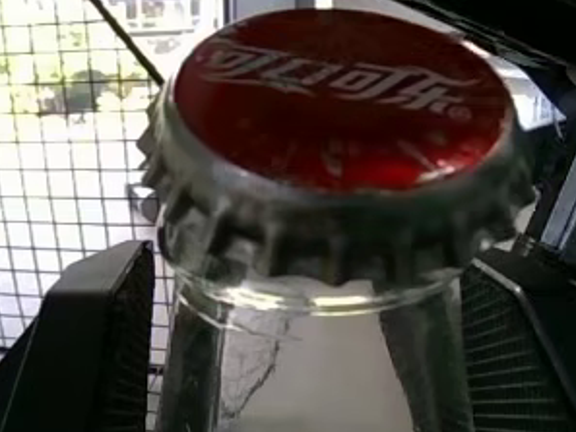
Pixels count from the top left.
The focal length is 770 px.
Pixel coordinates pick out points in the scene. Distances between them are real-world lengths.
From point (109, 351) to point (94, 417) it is 0.8 cm.
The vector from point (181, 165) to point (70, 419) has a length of 2.5 cm.
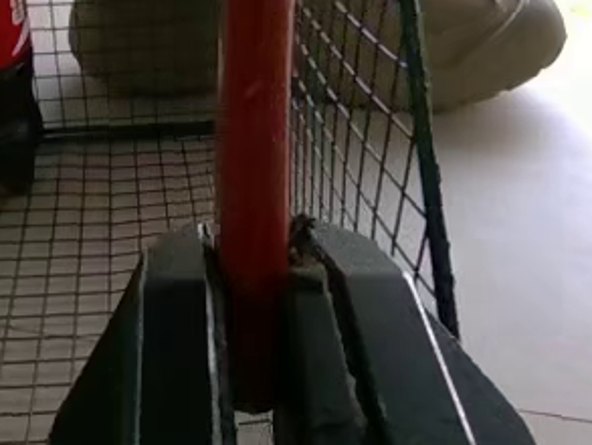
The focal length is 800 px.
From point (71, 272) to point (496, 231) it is 18.2 cm.
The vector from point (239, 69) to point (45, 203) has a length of 29.9 cm.
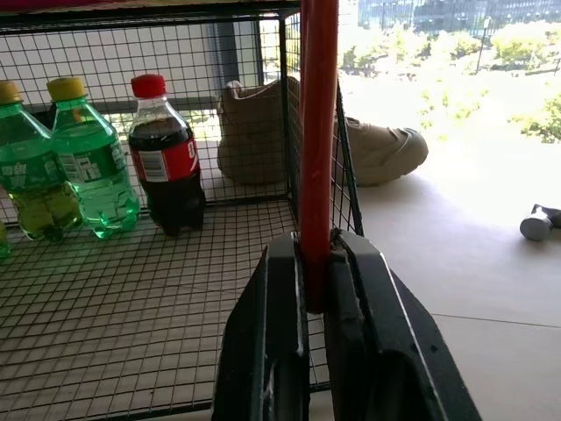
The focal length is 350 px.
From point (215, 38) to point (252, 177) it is 43.1 cm.
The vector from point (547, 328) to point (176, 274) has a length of 28.9 cm.
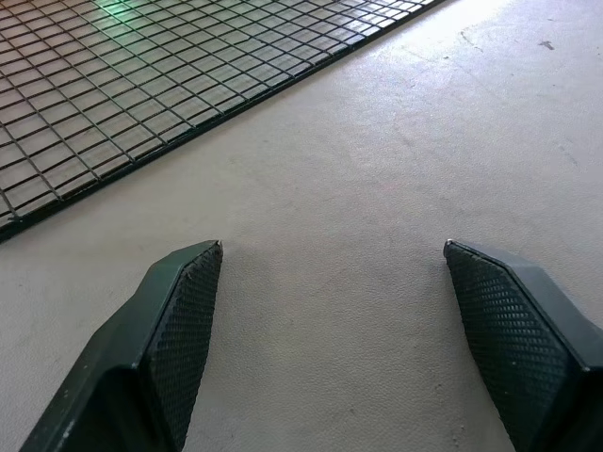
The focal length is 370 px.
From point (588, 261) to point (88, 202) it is 15.5 cm.
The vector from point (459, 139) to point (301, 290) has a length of 8.7 cm.
